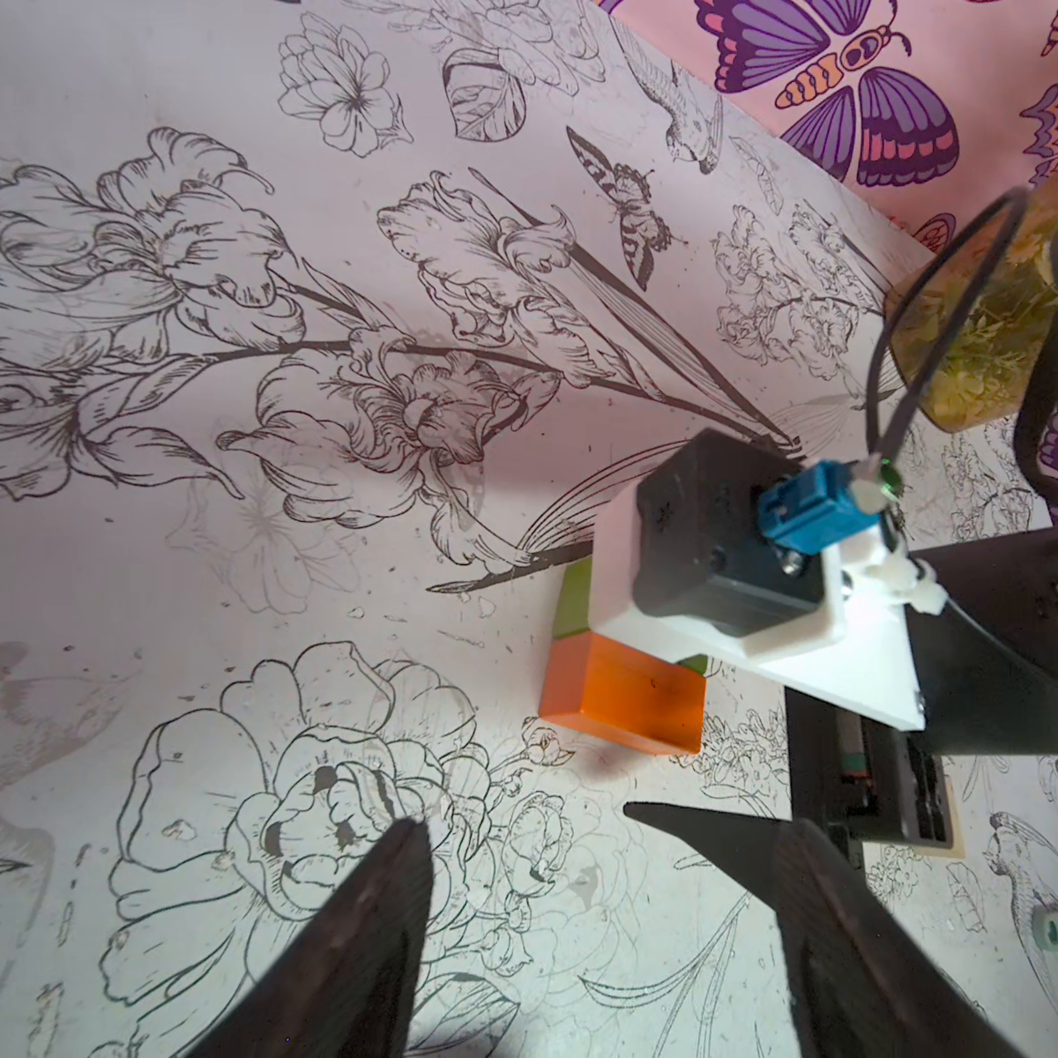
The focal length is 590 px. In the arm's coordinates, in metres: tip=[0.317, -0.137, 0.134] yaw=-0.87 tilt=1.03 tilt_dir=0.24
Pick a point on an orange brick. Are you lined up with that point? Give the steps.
Orange brick: at (622, 696)
Spot straight below the gripper: (376, 824)
Error right in the picture: about 0.075 m
Error up in the picture: about 0.039 m
Picture right, in the arm's axes = (cos(yaw), sin(yaw)) = (cos(-0.87), sin(-0.87)) = (0.645, -0.764)
Picture up, in the arm's axes = (-sin(yaw), cos(yaw)) = (0.764, 0.645)
Move = error right * picture right + error up * picture up = 0.075 * (0.645, -0.764) + 0.039 * (0.764, 0.645) = (0.078, -0.032) m
Target = tip + move = (0.317, -0.137) + (0.078, -0.032) = (0.395, -0.169) m
Distance to move = sqrt(0.078^2 + (-0.032)^2) = 0.084 m
Lined up (within 0.02 m)? 0.084 >= 0.02, so no
